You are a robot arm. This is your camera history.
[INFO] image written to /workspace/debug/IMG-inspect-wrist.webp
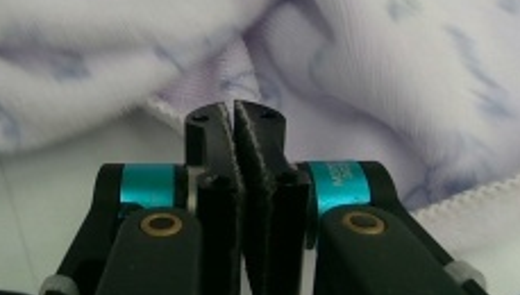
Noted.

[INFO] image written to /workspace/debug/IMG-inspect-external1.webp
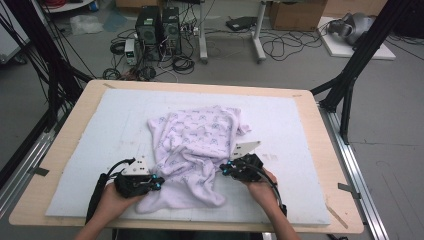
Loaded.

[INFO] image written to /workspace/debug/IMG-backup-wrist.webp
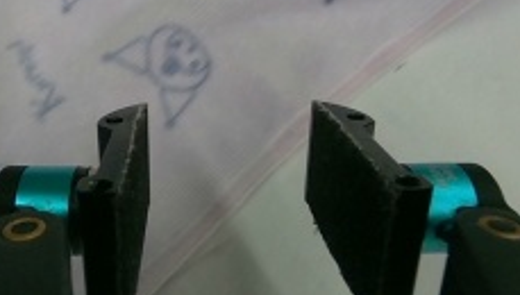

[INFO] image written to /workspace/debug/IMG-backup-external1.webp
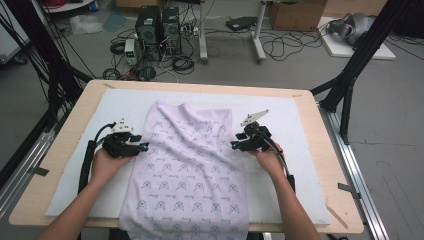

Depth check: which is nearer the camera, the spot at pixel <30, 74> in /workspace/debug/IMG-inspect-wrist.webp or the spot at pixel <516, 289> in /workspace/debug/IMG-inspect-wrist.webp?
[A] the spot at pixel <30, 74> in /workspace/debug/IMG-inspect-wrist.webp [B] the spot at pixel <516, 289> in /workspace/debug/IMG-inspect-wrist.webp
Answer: B
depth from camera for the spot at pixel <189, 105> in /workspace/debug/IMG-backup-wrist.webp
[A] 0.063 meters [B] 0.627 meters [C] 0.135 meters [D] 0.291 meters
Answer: C
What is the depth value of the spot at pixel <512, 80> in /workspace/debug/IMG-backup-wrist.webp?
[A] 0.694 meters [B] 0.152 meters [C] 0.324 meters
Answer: B
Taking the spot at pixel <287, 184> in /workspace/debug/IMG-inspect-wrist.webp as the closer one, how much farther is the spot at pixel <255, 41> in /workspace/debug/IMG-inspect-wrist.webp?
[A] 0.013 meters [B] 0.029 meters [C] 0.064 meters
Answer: C
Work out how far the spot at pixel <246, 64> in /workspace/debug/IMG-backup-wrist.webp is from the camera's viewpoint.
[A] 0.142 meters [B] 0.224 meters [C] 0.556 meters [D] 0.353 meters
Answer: A
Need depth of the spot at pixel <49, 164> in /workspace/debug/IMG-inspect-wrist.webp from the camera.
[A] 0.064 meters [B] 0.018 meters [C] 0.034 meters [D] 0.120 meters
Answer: D
